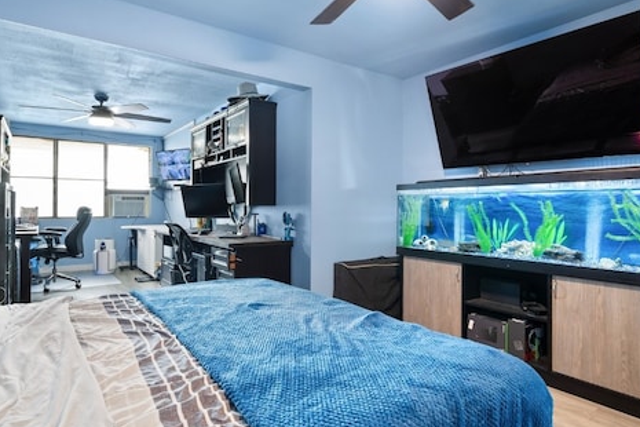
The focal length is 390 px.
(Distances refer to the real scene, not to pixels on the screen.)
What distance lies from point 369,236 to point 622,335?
7.04 feet

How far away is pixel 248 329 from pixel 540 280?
2457mm

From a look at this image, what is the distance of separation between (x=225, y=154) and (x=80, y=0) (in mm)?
2181

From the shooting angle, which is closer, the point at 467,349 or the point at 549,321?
the point at 467,349

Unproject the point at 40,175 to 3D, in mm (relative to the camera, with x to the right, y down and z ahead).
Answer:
(-4789, -644, 6550)

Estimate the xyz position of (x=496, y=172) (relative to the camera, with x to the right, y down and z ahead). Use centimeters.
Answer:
(149, -34, 344)

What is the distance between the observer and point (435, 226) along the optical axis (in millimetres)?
3455

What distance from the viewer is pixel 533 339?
2795mm

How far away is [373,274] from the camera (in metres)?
3.61

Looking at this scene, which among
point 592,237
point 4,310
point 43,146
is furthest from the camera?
point 43,146

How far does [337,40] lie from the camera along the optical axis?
3.28 meters

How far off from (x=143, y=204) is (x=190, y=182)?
7.10 feet

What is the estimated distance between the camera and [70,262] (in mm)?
6627

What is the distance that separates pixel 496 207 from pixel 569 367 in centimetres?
115

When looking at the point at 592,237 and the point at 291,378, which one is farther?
the point at 592,237

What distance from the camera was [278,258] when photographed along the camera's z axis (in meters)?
3.73

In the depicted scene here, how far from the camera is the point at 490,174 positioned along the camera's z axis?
11.4 feet

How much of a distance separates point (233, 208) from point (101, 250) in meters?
3.36

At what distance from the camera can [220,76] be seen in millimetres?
4084

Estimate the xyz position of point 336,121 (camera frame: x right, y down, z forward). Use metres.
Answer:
(0.15, -0.86, 3.76)

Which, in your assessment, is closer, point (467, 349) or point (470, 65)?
point (467, 349)

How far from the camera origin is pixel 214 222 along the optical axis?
17.3 ft

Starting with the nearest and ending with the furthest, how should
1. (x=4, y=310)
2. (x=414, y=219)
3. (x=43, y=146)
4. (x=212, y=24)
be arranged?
(x=4, y=310) < (x=212, y=24) < (x=414, y=219) < (x=43, y=146)
